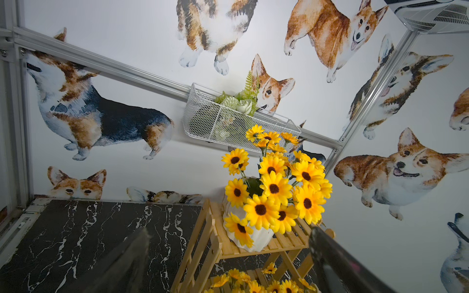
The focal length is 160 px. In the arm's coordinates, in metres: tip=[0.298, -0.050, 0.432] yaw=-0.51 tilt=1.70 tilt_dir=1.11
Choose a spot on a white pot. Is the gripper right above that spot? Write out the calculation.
White pot: pixel (261, 236)
Spot straight below the gripper: below the image
Error right in the image ≈ 0.095 m
Error up in the image ≈ 0.119 m
Image right, in the arm's axes = (cos(yaw), sin(yaw)) = (cos(-0.51), sin(-0.51)) = (0.873, -0.488)
Image up, in the arm's axes = (-sin(yaw), cos(yaw)) = (0.488, 0.873)
Move = error right * image right + error up * image up = 0.095 * (0.873, -0.488) + 0.119 * (0.488, 0.873) = (0.141, 0.058) m
Target = tip + move = (0.298, -0.050) + (0.141, 0.058) = (0.439, 0.008) m
Length of the move = sqrt(0.141^2 + 0.058^2) = 0.152 m
Lined up (within 0.02 m)? 0.152 >= 0.02, so no
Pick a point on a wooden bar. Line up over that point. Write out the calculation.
Wooden bar: pixel (188, 258)
Spot straight below the gripper: below the image
Error right in the image ≈ 0.013 m
Error up in the image ≈ 0.182 m
Image right, in the arm's axes = (cos(yaw), sin(yaw)) = (cos(-0.51), sin(-0.51)) = (0.873, -0.488)
Image up, in the arm's axes = (-sin(yaw), cos(yaw)) = (0.488, 0.873)
Move = error right * image right + error up * image up = 0.013 * (0.873, -0.488) + 0.182 * (0.488, 0.873) = (0.100, 0.153) m
Target = tip + move = (0.298, -0.050) + (0.100, 0.153) = (0.398, 0.103) m
Length of the move = sqrt(0.100^2 + 0.153^2) = 0.183 m
Already lined up (within 0.02 m)? 0.183 >= 0.02, so no
